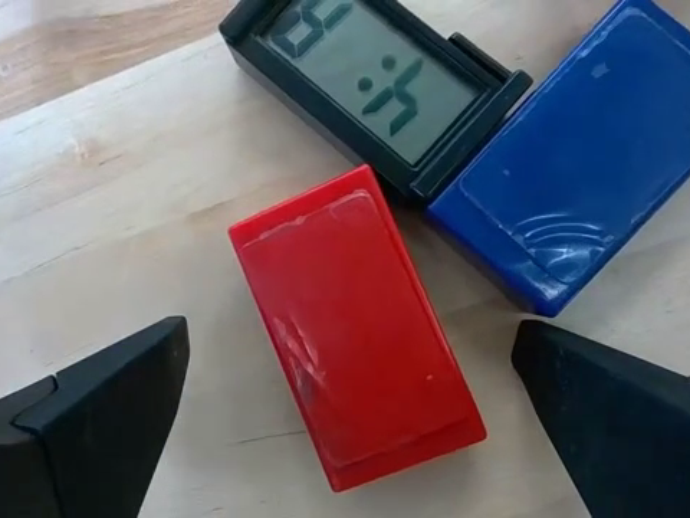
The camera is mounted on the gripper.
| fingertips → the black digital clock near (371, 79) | 5.9 cm. |
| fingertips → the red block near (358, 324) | 1.7 cm. |
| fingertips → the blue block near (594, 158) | 6.3 cm. |
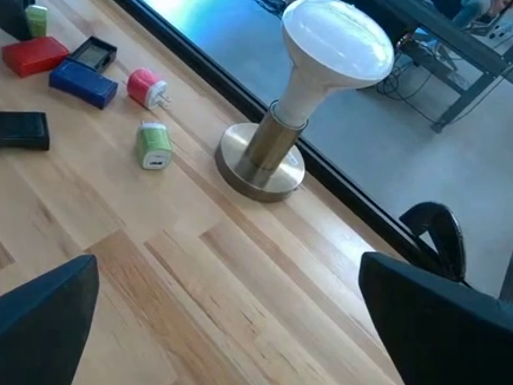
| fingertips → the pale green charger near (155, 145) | 26.2 cm. |
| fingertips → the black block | 28.8 cm. |
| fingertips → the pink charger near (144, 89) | 33.9 cm. |
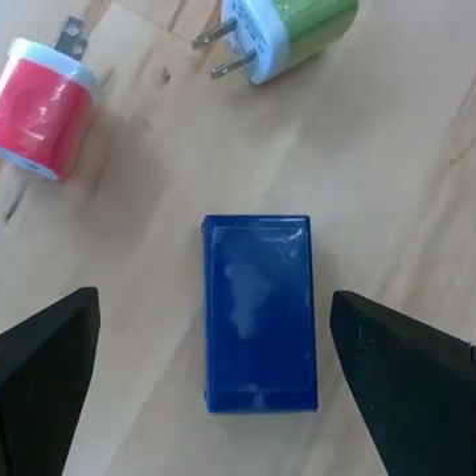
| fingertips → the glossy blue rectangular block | 2.3 cm. |
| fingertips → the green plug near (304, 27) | 9.5 cm. |
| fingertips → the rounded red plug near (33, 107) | 8.0 cm. |
